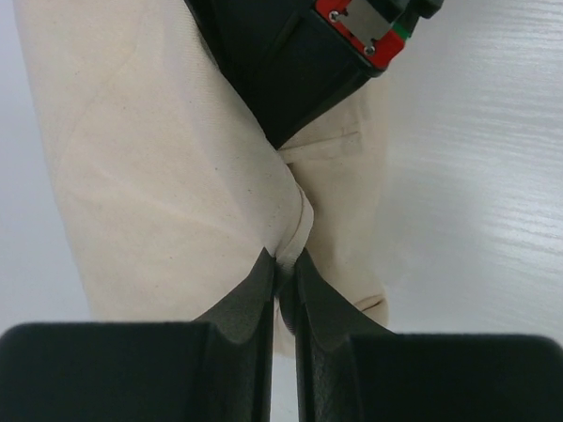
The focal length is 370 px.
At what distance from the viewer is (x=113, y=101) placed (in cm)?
21.3

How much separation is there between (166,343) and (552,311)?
0.725 ft

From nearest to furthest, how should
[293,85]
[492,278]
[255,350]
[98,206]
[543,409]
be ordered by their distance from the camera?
[543,409] → [255,350] → [293,85] → [492,278] → [98,206]

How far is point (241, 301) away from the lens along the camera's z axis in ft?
0.304

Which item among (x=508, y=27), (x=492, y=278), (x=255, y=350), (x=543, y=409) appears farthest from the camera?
(x=492, y=278)

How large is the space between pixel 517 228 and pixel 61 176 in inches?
10.80

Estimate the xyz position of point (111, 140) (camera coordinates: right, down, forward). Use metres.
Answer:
(-0.102, -0.042, 0.220)

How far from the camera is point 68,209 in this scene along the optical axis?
0.248 metres

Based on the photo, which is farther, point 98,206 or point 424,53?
point 98,206

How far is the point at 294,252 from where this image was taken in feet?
0.468

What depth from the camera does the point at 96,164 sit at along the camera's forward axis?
229mm

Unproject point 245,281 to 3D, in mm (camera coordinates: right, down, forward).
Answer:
(-11, 21, 109)

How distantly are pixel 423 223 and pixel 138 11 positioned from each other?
0.626 ft

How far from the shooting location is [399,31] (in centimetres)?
7.4

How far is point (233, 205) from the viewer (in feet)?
0.643

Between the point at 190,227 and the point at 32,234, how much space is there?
0.731 ft

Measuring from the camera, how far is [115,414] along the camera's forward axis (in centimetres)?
2.9

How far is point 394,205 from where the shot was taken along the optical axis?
0.206m

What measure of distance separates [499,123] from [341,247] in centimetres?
10.1

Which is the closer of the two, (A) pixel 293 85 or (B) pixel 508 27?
(A) pixel 293 85

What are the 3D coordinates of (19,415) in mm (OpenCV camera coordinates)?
(-21, 16, 30)

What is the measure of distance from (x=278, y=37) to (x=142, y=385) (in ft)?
0.333

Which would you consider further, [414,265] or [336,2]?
[414,265]
